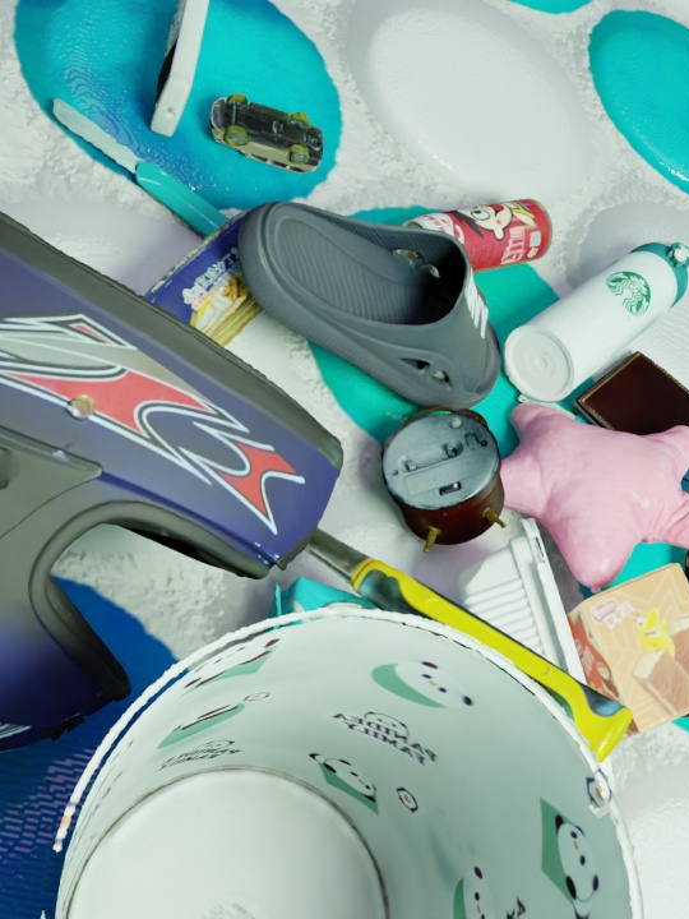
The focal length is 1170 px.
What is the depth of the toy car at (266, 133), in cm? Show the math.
Opposite edges: (210, 115), (323, 151)
Physical span: about 9.2 cm
Span in the image = sqrt((323 - 210)^2 + (151 - 115)^2) = 119 px
Depth = focal length * physical span / span in the image = 1170 * 9.2 / 119 = 90.5 cm
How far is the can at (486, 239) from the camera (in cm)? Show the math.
Opposite edges: (407, 226), (542, 205)
Physical span: about 11.2 cm
Span in the image = sqrt((542 - 407)^2 + (226 - 205)^2) = 137 px
Depth = focal length * physical span / span in the image = 1170 * 11.2 / 137 = 95.6 cm
